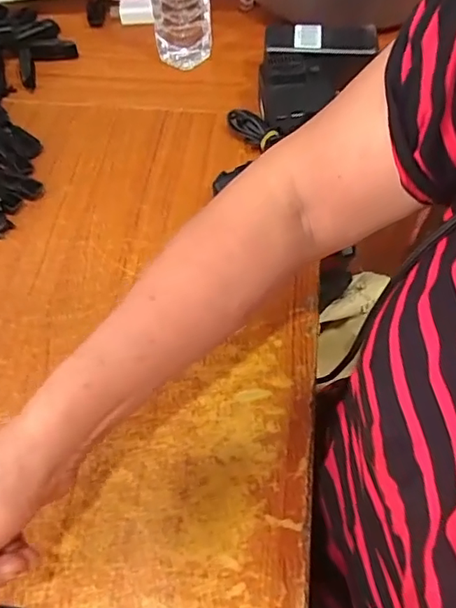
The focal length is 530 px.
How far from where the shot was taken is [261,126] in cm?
57.5

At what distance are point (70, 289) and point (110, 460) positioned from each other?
0.173 m

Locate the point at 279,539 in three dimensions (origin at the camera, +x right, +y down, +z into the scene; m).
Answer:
(0.036, 0.168, 0.362)

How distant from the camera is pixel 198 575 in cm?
35.0

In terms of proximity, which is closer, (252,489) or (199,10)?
(252,489)

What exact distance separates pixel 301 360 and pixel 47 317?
0.229 metres

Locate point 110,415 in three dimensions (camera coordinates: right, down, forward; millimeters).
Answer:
(-72, 69, 316)

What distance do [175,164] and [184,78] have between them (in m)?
0.154

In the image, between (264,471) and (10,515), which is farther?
(264,471)

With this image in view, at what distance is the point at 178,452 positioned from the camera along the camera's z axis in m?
0.400

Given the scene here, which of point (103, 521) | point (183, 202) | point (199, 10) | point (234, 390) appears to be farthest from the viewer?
point (199, 10)

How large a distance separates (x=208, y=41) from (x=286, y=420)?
498mm

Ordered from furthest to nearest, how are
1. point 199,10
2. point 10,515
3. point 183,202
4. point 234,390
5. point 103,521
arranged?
1. point 199,10
2. point 183,202
3. point 234,390
4. point 103,521
5. point 10,515

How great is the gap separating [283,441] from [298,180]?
0.197 m

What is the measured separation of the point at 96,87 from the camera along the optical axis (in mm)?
655

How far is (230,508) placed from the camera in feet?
1.232

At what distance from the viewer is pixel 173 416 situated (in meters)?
0.418

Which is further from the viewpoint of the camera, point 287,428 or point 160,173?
point 160,173

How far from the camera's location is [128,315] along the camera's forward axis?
1.052ft

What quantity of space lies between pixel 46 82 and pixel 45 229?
248 mm

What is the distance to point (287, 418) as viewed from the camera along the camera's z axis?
0.413 metres

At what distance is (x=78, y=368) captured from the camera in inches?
12.01

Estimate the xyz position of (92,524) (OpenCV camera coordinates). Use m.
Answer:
(-0.098, 0.161, 0.370)
